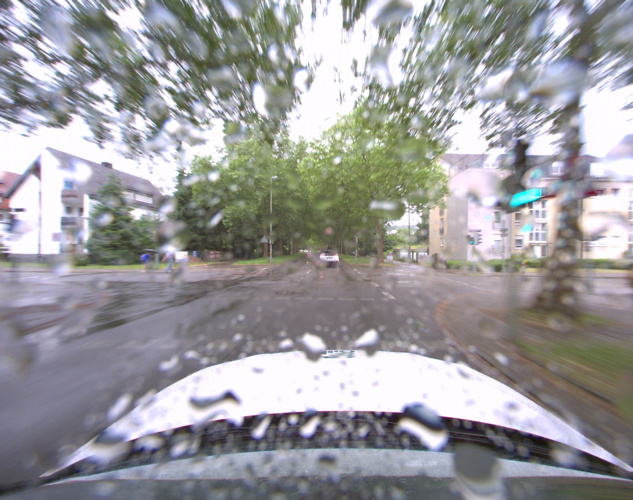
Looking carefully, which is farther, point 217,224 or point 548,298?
point 217,224

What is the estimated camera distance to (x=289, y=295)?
358 inches

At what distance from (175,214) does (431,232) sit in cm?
3660

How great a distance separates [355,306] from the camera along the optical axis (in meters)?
7.46

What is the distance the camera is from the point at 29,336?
5.19m

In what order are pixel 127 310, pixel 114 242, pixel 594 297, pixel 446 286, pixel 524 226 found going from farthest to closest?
pixel 114 242, pixel 446 286, pixel 594 297, pixel 127 310, pixel 524 226

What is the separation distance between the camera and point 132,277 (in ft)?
51.6

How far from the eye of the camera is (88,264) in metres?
26.6

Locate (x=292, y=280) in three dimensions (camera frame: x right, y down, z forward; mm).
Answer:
(-1178, 1505, 13610)

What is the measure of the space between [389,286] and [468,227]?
2165cm

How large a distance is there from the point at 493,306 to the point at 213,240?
4540 cm

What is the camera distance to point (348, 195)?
1332 inches

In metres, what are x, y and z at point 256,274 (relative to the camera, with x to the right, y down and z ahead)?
(-3.66, 1.51, 16.74)

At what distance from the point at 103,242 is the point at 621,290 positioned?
124 feet

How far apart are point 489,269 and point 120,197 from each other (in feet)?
118

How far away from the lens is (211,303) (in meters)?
7.98

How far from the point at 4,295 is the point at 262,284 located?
834 cm

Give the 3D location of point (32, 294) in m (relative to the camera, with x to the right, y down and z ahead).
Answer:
(-9.62, 1.50, 9.60)

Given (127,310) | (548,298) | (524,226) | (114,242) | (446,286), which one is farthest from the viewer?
(114,242)

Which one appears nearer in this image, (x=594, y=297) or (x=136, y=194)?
(x=594, y=297)

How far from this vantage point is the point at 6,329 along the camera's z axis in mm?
5403

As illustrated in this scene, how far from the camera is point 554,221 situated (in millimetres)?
28678

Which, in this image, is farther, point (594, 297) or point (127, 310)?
point (594, 297)
